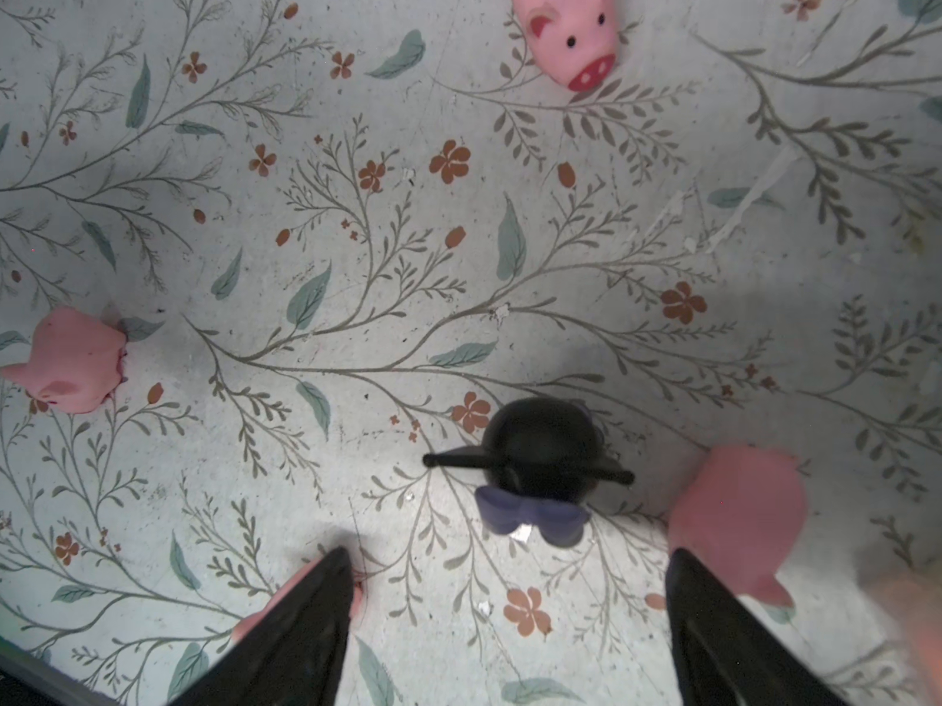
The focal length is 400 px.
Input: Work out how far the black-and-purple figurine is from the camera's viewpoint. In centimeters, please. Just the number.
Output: 10.8
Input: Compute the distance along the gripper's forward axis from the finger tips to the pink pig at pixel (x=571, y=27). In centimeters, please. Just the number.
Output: 9.7
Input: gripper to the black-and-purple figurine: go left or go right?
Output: right
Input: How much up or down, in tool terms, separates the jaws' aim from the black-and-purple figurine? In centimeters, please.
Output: 1.2 up
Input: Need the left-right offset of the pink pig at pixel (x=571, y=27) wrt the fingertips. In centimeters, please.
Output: 2.2 to the right
